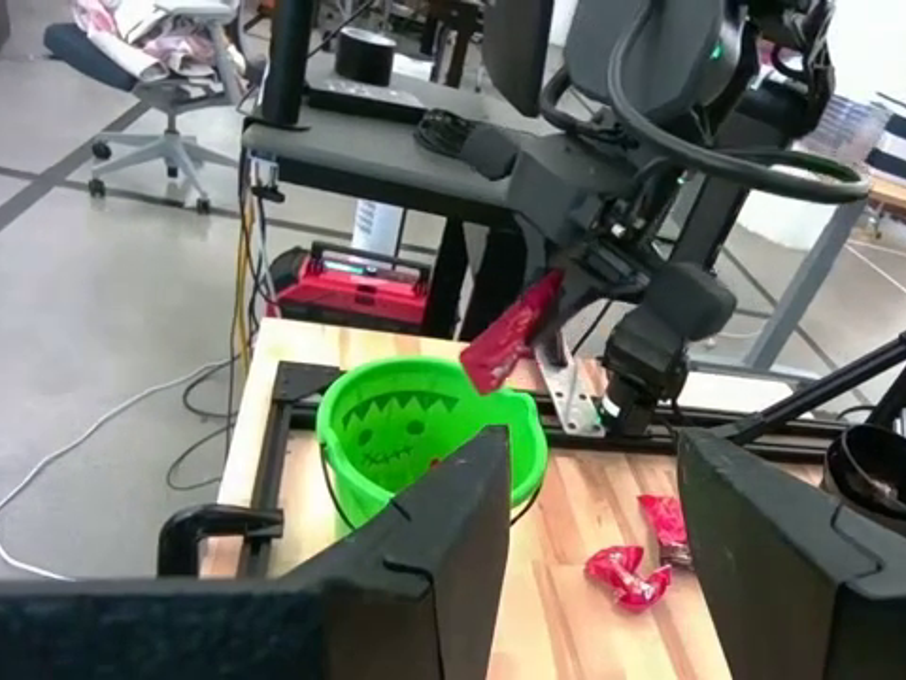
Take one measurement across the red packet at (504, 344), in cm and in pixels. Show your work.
Actual span ≈ 7.5 cm
Edges: (470, 379), (557, 292)
Apparent span = √((557 − 470)² + (379 − 292)²) = 123 px
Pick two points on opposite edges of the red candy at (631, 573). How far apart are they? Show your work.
Actual span ≈ 5.9 cm
Edges: (606, 550), (658, 599)
Apparent span = √((658 − 606)² + (599 − 550)²) = 71 px
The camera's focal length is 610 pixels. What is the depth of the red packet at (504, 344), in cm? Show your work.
Depth = focal length × actual span ÷ apparent span = 610 × 7.5 ÷ 123 = 37.2 cm
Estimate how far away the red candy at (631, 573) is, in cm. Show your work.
Depth = focal length × actual span ÷ apparent span = 610 × 5.9 ÷ 71 = 50.7 cm
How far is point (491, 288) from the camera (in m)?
0.968
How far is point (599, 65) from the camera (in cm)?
27.1
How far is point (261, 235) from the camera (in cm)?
95.1
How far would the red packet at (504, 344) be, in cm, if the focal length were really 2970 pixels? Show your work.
Depth = focal length × actual span ÷ apparent span = 2970 × 7.5 ÷ 123 = 181.1 cm
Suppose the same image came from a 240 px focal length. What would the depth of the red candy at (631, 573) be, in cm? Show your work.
Depth = focal length × actual span ÷ apparent span = 240 × 5.9 ÷ 71 = 19.9 cm
